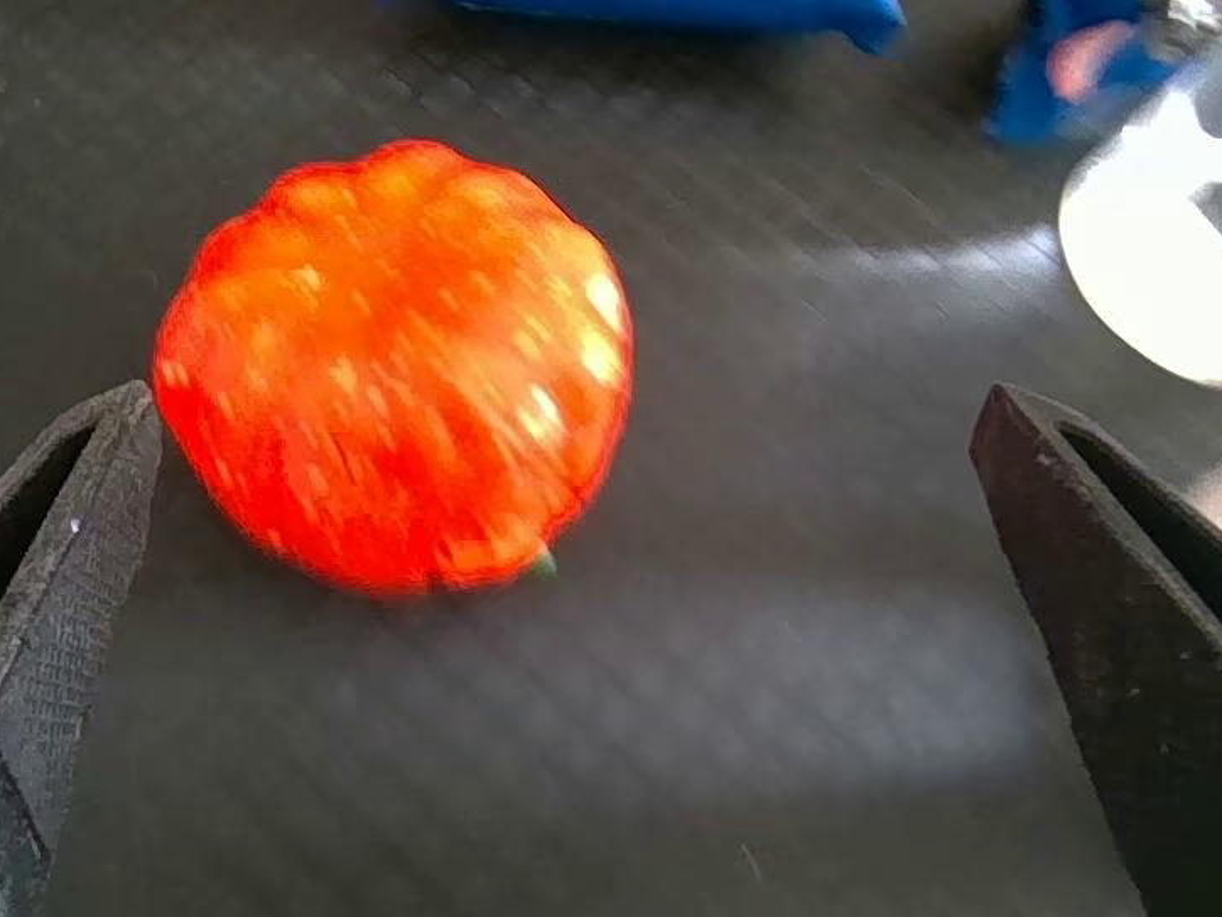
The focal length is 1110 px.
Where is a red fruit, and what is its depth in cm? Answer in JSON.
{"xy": [390, 347], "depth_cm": 16.5}
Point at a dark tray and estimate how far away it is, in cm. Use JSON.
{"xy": [669, 789], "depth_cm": 20.7}
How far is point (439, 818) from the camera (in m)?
0.202
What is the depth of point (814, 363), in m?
0.238
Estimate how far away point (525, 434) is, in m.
0.169
